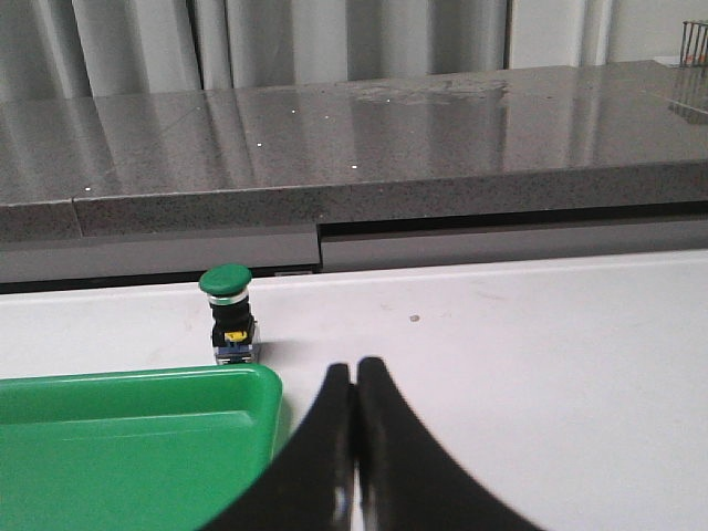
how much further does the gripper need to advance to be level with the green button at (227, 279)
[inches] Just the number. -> 10.5
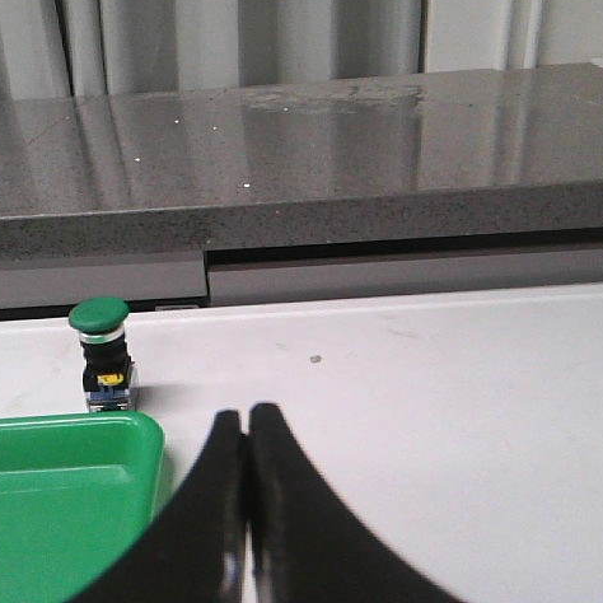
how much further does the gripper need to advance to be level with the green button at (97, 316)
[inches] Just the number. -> 10.5
